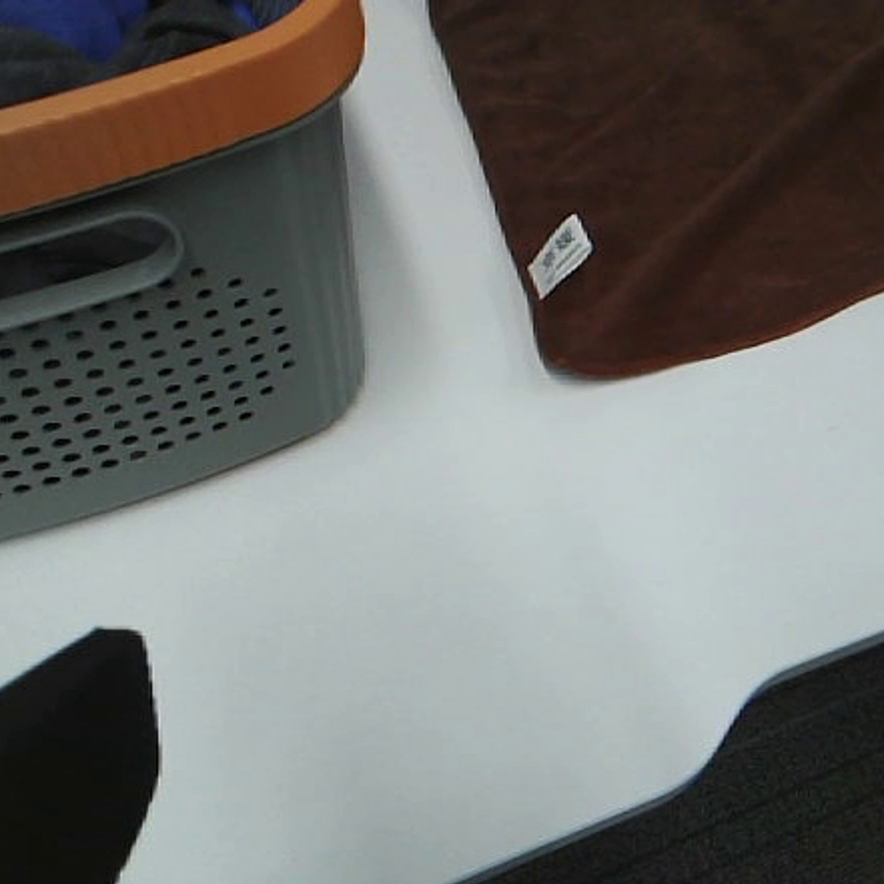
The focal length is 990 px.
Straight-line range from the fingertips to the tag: 362 mm.
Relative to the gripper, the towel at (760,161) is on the right.
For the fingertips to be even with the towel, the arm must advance 429 mm.
